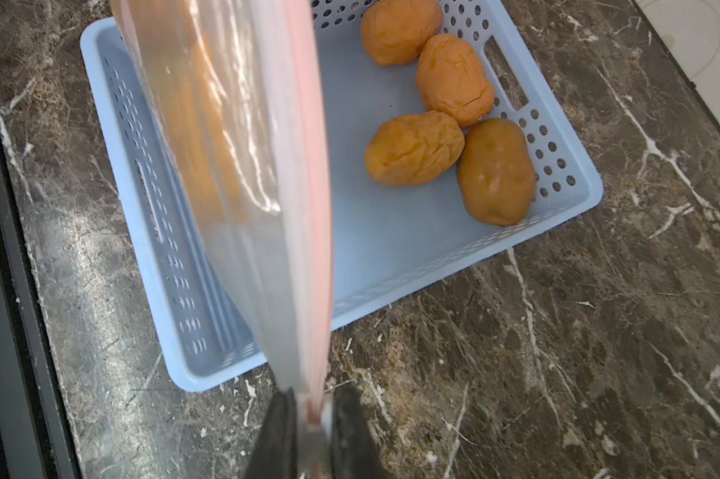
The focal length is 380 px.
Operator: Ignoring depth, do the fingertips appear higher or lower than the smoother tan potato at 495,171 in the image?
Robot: lower
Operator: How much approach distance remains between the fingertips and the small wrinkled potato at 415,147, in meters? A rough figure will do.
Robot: 0.24 m
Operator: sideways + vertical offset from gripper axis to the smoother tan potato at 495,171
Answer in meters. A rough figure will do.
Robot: right by 0.15 m; down by 0.04 m
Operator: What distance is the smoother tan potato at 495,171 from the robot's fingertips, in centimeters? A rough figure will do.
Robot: 28 cm
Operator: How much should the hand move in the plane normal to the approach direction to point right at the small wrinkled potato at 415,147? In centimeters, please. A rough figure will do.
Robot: right by 8 cm; down by 2 cm
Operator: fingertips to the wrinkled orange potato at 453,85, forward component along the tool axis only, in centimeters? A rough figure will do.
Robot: 28 cm
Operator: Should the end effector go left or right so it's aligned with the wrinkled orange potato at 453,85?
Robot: right
